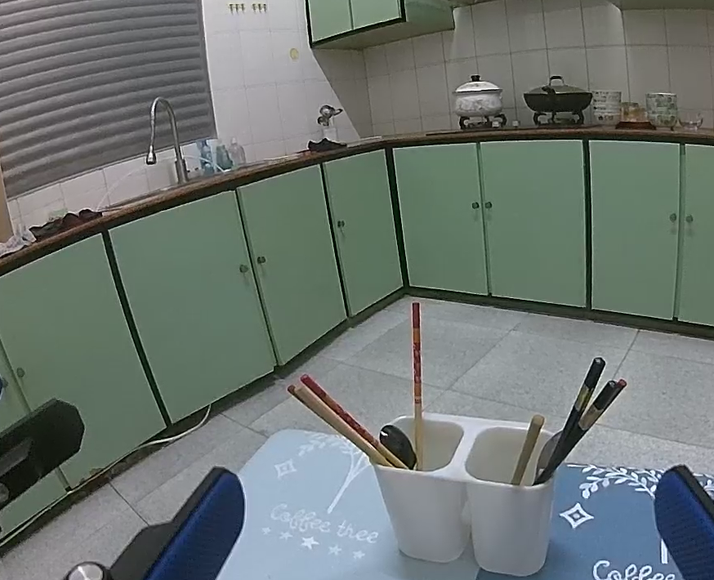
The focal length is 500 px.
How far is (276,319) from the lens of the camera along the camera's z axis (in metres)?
1.889

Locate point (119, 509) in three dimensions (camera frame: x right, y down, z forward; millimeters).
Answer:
(-759, 636, 1310)

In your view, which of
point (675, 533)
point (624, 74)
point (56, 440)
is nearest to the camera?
point (675, 533)

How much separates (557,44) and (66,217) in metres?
2.185

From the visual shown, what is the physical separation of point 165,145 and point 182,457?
4.300ft

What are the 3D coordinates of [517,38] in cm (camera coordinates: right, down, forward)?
(74.1, -127.7, 219.0)

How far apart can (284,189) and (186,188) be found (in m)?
0.396

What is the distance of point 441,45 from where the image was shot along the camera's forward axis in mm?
2488

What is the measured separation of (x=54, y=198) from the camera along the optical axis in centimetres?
171.6

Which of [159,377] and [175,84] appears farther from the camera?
[175,84]

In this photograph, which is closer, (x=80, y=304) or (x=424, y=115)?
(x=80, y=304)

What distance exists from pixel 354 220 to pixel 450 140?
1.761ft

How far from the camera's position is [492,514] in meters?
0.351

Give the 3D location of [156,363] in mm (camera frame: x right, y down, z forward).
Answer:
(-674, 228, 1561)

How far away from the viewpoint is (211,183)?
5.374ft

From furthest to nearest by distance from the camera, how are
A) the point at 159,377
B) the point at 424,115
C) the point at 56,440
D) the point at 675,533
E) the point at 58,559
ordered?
the point at 424,115, the point at 159,377, the point at 58,559, the point at 56,440, the point at 675,533

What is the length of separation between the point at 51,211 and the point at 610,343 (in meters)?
2.238

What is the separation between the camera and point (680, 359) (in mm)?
1491

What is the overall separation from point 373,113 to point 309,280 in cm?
142.5

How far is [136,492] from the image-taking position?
1381 millimetres

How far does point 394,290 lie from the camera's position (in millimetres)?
2449

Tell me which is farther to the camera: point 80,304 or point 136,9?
point 136,9

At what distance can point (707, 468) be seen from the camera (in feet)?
3.256
